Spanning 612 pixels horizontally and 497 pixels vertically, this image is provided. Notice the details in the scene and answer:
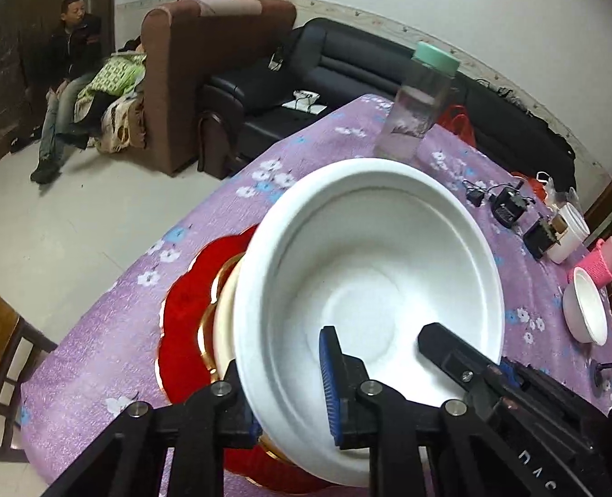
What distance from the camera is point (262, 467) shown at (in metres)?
0.118

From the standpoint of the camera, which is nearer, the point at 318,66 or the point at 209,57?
the point at 209,57

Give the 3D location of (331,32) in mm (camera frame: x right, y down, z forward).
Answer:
(151, -1190, 1182)

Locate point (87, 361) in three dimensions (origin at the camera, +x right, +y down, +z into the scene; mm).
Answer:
(-171, 87, 154)

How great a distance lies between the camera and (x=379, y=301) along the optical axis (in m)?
0.143

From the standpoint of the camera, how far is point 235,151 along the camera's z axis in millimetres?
1231

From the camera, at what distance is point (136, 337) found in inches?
7.06

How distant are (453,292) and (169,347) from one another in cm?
17.1

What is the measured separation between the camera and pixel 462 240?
13.0 cm

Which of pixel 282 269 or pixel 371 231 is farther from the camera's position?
pixel 371 231

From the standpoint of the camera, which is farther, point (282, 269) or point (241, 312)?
point (282, 269)

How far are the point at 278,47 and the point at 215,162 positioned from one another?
786mm

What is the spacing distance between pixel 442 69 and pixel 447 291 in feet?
1.054

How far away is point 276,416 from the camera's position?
0.070 m

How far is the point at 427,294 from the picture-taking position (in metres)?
0.145

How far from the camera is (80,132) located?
3.546ft

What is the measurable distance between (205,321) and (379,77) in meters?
1.501

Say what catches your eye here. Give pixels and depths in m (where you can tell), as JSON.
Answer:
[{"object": "cream bowl", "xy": [224, 315], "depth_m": 0.123}, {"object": "white cup", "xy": [568, 233]}, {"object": "red gold-edged plate", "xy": [188, 319], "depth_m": 0.162}, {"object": "white bowl", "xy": [369, 283], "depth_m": 0.143}]
